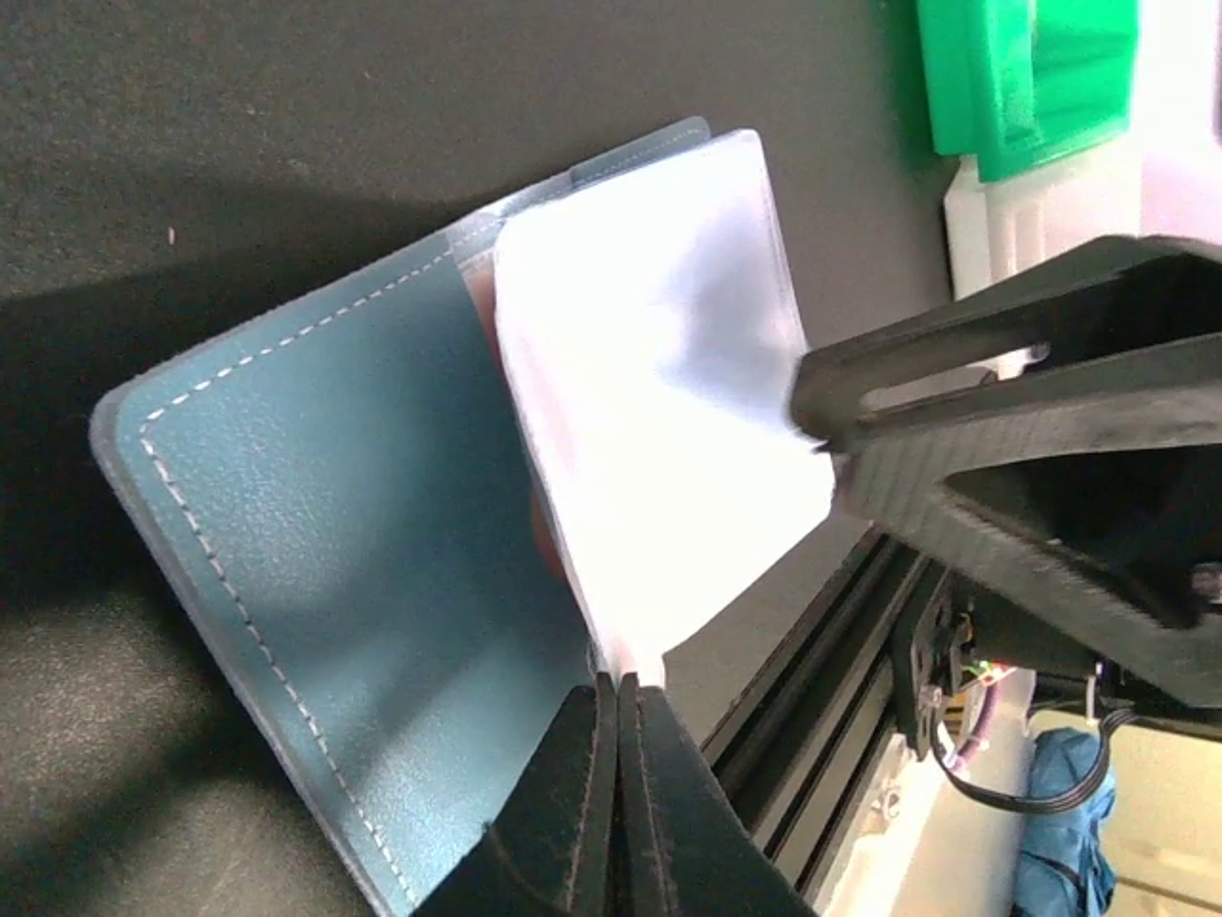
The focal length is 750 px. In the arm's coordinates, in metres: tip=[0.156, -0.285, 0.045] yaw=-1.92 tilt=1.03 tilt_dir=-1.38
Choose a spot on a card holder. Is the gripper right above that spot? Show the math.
Card holder: pixel (319, 476)
Where the gripper would land: (423, 675)
Error right in the image ~ -0.019 m
Error up in the image ~ 0.031 m
Image right, in the arm's axes = (cos(yaw), sin(yaw)) = (cos(-1.92), sin(-1.92)) = (-0.342, -0.940)
Image up, in the arm's axes = (-sin(yaw), cos(yaw)) = (0.940, -0.342)
Move = error right * image right + error up * image up = -0.019 * (-0.342, -0.940) + 0.031 * (0.940, -0.342) = (0.036, 0.007) m
Goal = tip + move = (0.156, -0.285) + (0.036, 0.007) = (0.192, -0.278) m
Length of the move = sqrt(0.036**2 + 0.007**2) = 0.037 m
Lined up (within 0.02 m)? 0.037 >= 0.02, so no
